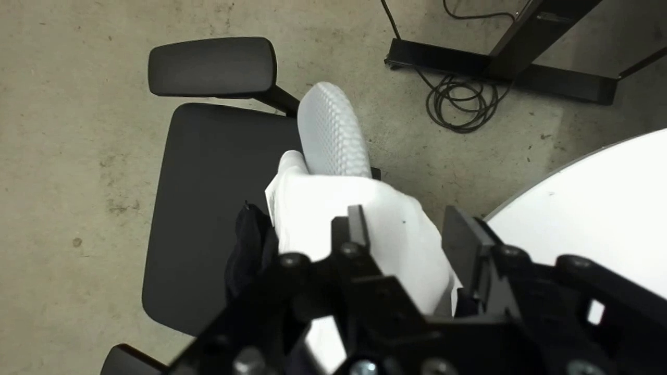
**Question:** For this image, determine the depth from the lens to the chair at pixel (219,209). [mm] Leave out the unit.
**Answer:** 792

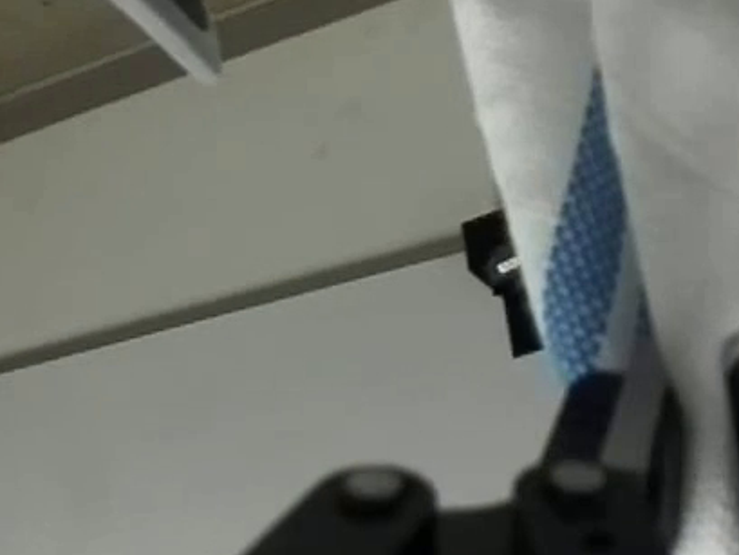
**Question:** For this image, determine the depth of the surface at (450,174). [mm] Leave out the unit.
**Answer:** 1873

